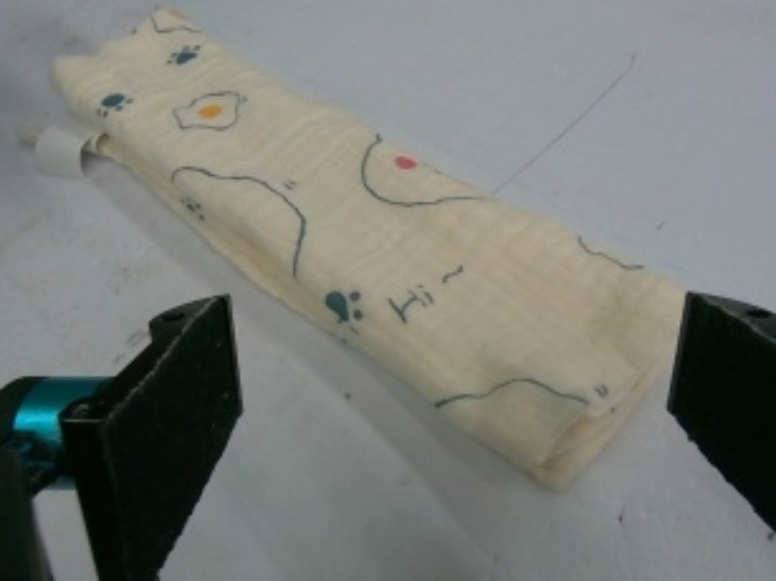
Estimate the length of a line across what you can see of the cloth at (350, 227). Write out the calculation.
Physical size: about 6.6 cm
Endpoints: (295, 308), (403, 150)
Size in pixels = sqrt((403 - 295)^2 + (308 - 150)^2) = 191 px
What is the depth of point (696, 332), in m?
0.093
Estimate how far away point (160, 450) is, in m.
0.074
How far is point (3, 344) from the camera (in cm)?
20.3
